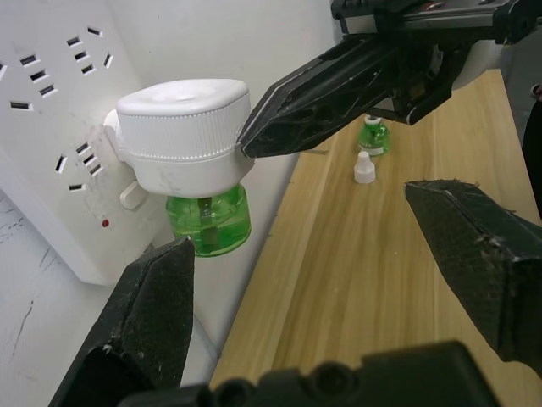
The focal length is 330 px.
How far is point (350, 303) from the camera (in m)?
0.29
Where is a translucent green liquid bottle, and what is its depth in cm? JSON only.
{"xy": [208, 222], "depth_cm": 15.2}
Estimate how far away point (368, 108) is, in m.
0.14
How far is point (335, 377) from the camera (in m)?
0.06
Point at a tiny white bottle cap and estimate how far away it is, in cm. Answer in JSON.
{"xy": [364, 169], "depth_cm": 37.2}
